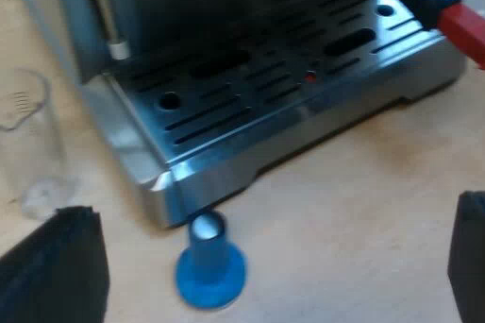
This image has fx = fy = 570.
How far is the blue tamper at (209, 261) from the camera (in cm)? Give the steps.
Real size ≈ 4.6 cm
Opposite edges: (175, 279), (236, 248)
Apparent size = sqrt((236 - 175)^2 + (279 - 248)^2) = 68 px
Distance from the camera = focal length * real size / apparent size = 570 * 4.6 / 68 = 38.6 cm
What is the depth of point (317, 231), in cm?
43.6
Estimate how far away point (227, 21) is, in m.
0.510
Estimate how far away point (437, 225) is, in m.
0.445
